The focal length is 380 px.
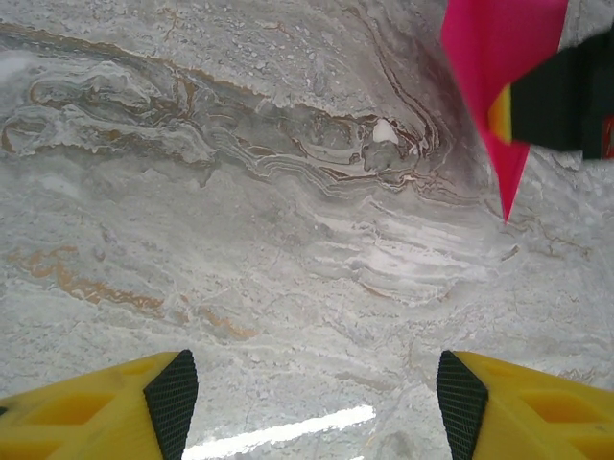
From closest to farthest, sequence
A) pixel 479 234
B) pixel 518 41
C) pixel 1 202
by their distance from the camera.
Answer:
pixel 1 202 → pixel 518 41 → pixel 479 234

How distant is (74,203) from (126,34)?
0.097m

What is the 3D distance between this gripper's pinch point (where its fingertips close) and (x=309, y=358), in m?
0.141

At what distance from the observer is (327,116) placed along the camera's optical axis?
0.252m

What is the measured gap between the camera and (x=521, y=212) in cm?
32.1

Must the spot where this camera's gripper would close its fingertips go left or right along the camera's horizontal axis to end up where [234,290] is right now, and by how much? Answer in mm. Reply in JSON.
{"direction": "left", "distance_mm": 45}

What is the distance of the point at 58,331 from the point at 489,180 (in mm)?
312

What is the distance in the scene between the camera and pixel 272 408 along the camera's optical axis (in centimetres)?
21.4

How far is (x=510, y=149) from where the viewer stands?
0.262m

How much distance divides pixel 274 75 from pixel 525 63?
0.170 m

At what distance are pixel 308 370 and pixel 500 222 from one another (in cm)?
20.0

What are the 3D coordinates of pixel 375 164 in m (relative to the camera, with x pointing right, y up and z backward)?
(0.045, 0.046, -0.263)

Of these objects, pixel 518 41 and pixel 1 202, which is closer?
pixel 1 202

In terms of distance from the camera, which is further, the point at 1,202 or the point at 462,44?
the point at 462,44

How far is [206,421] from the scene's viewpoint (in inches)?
7.83

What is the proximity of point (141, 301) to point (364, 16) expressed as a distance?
24.5 cm

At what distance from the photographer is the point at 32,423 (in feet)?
0.192

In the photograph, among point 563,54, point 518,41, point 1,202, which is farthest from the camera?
point 518,41

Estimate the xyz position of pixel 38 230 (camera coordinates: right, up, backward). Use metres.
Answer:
(-0.130, 0.000, -0.178)

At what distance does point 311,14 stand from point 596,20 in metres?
0.356

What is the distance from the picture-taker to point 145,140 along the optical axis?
202 mm

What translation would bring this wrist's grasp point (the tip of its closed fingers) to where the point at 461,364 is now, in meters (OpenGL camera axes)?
(0.030, 0.007, 0.014)

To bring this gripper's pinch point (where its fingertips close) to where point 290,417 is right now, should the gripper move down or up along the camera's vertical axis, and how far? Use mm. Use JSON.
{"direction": "down", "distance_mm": 74}

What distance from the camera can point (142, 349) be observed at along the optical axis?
7.50 inches

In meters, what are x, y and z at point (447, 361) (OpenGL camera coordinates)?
(0.031, -0.030, -0.086)

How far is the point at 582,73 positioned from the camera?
203 millimetres
